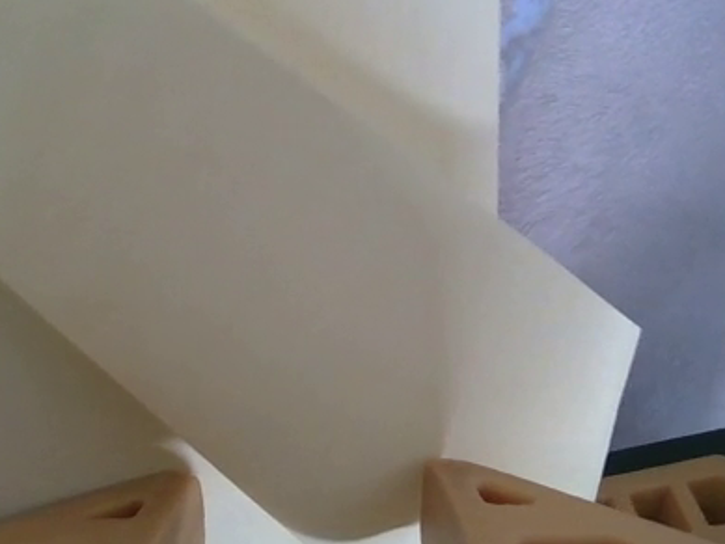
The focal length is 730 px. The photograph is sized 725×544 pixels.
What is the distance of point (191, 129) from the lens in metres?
0.066

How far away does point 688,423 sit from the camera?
0.199 meters

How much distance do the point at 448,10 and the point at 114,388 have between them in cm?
5.9

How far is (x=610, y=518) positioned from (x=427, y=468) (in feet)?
0.072

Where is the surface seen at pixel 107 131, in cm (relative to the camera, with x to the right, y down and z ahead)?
(-2.3, -1.3, 6.2)

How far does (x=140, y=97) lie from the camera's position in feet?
0.207

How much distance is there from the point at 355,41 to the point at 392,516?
2.43 inches

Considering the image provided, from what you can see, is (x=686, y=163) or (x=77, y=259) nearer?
(x=77, y=259)

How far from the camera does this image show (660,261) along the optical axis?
151 mm

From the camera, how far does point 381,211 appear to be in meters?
0.081

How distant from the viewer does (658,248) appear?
14.9 cm

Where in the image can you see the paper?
(174,198)

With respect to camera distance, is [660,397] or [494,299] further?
[660,397]

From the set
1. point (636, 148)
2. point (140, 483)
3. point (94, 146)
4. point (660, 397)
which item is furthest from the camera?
point (660, 397)

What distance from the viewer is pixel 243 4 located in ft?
0.230

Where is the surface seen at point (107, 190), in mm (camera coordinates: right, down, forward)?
(-23, -7, 64)

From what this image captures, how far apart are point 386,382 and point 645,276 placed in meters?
0.081

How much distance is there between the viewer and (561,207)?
0.121 meters
